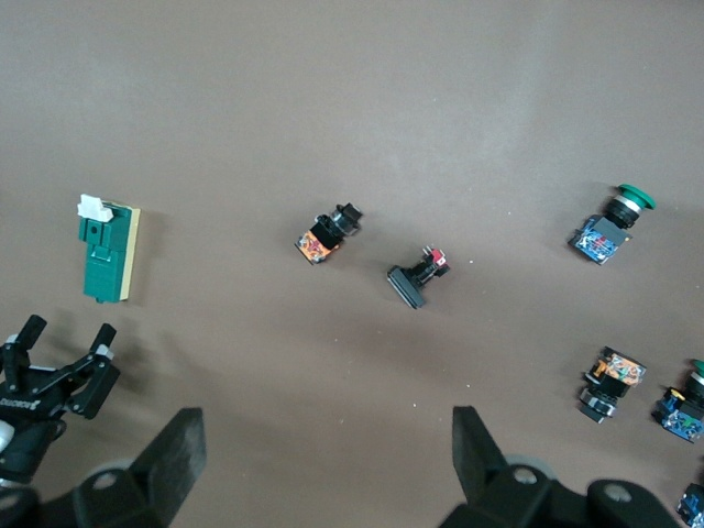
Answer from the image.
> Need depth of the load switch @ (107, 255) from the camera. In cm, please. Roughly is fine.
That's 51 centimeters.
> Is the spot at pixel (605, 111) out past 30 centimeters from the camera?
yes
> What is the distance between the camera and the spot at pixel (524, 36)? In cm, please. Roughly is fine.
Close to 43 centimeters.
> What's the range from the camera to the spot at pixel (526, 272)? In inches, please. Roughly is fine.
About 18 inches.
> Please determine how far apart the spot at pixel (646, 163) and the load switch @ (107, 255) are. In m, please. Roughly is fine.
It comes to 0.61 meters.
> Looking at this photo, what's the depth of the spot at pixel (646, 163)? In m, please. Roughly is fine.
About 0.43 meters.
